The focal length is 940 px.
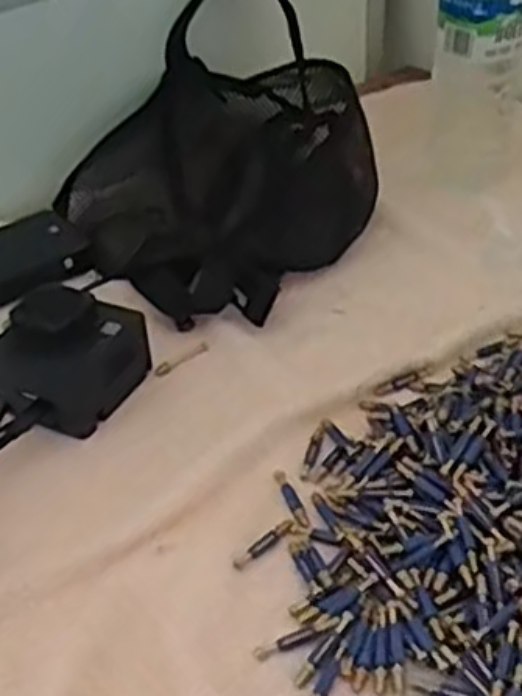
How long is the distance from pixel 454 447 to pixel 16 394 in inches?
9.99

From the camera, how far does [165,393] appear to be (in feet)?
1.897

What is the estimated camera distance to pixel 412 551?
0.449 meters

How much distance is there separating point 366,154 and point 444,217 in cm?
7.4

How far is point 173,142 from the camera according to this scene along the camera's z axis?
2.600ft

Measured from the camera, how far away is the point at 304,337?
0.611 meters

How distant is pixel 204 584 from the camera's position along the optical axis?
1.498 feet

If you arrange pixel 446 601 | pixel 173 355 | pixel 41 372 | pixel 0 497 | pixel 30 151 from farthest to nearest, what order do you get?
pixel 30 151 > pixel 173 355 > pixel 41 372 > pixel 0 497 > pixel 446 601

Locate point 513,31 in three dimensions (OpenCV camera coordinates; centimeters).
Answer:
(18.0, -22.6, 68.8)

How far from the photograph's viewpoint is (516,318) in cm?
60.1

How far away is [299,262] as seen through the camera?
66.2 centimetres

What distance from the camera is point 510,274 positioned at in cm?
63.3

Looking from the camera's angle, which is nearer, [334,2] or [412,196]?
[412,196]

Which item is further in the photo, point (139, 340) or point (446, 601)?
point (139, 340)

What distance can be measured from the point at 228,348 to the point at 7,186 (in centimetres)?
40.5

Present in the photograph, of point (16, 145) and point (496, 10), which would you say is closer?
point (496, 10)

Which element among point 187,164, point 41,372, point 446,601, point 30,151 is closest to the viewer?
point 446,601

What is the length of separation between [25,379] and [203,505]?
0.461 ft

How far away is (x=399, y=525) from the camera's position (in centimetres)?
46.4

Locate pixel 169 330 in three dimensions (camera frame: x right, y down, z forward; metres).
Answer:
(-0.061, -0.011, 0.624)

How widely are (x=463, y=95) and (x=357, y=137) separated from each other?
0.098 metres

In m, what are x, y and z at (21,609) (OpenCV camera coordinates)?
(-0.116, 0.126, 0.448)

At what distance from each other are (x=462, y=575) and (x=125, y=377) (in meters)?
0.236
